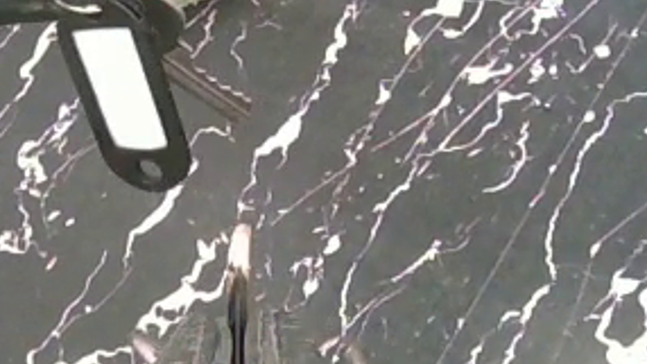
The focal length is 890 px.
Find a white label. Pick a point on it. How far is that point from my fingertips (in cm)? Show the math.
Where the fingertips would meet: at (213, 316), depth ≈ 14.9 cm
White label: at (107, 48), depth ≈ 18.4 cm
Forward = object depth - fingertip depth = 18.4 - 14.9 = 3.5 cm
Right of the fingertips ≈ -2.4 cm
Down from the fingertips ≈ -5.2 cm
Distance = sqrt(forward^2 + right^2 + down^2) = sqrt(3.5^2 + (-2.4)^2 + (-5.2)^2) = 6.7 cm
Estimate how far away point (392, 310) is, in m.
0.38
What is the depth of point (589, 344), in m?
0.35
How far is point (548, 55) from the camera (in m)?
0.42
